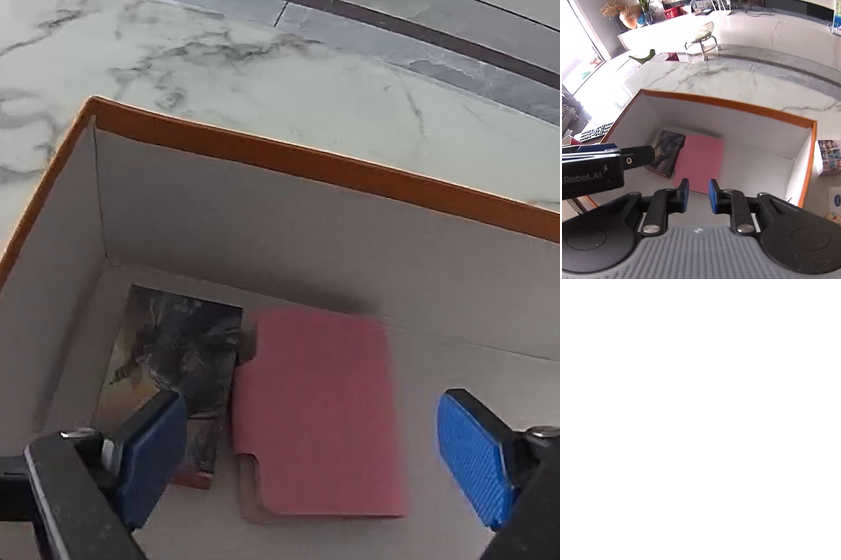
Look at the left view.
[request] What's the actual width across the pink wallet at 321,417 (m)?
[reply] 0.078 m
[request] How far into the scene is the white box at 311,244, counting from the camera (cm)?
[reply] 29.3 cm
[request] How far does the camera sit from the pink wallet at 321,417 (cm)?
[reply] 28.6 cm
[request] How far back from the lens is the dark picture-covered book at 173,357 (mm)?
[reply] 282 mm
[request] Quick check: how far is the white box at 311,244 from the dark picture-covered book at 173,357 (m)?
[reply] 0.081 m
